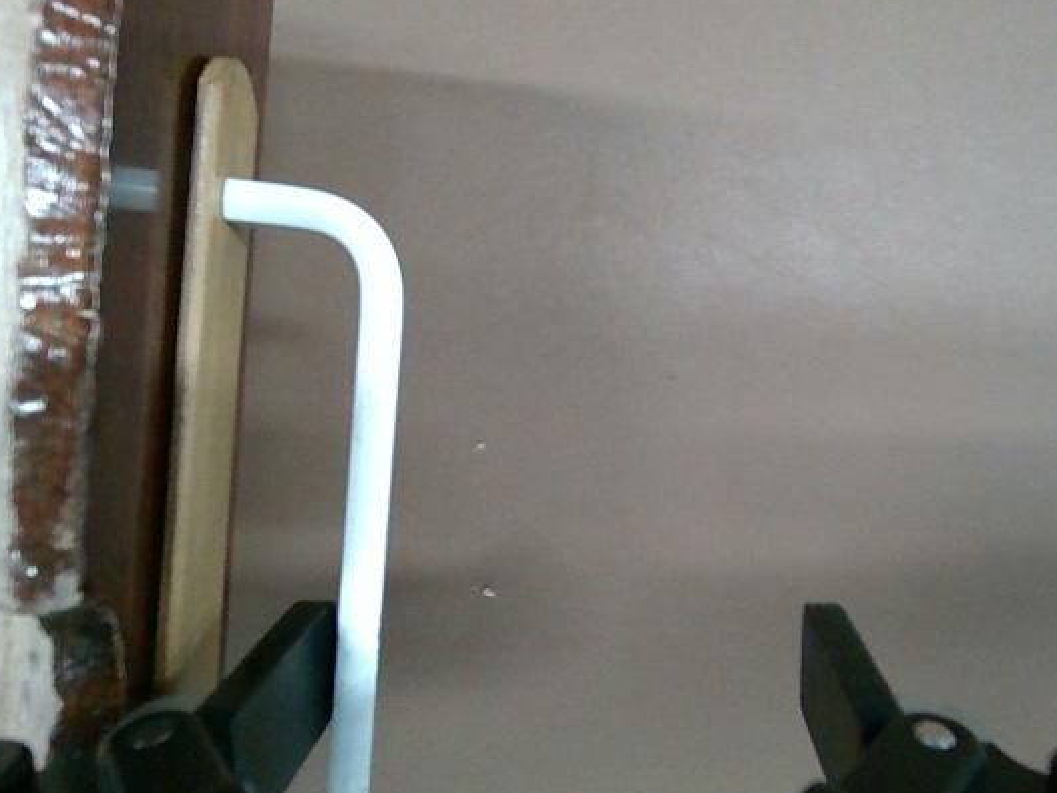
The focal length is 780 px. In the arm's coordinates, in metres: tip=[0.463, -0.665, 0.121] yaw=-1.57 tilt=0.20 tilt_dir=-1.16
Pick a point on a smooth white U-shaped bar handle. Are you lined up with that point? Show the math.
Smooth white U-shaped bar handle: pixel (250, 201)
Where the gripper would land: (530, 515)
Gap right in the image ≈ -0.057 m
Gap up in the image ≈ 0.089 m
Image right, in the arm's axes = (cos(yaw), sin(yaw)) = (cos(-1.57), sin(-1.57)) = (0.001, -1.000)
Image up, in the arm's axes = (-sin(yaw), cos(yaw)) = (1.000, 0.001)
Move = gap right × image right + gap up × image up = -0.057 × (0.001, -1.000) + 0.089 × (1.000, 0.001) = (0.089, 0.057) m
Target = tip + move = (0.463, -0.665) + (0.089, 0.057) = (0.552, -0.608) m
Length of the move = √(0.089² + 0.057²) = 0.106 m
Lined up (within 0.02 m)? 0.106 ≥ 0.02, so no
